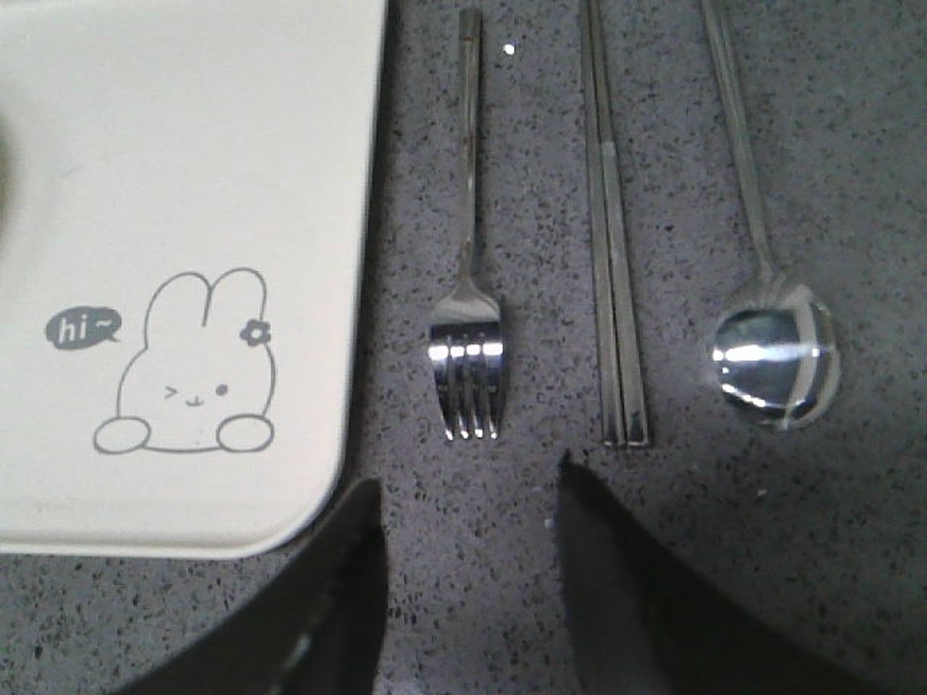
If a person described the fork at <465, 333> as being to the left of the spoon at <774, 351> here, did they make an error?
No.
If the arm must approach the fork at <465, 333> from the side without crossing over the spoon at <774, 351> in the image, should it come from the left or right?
Left.
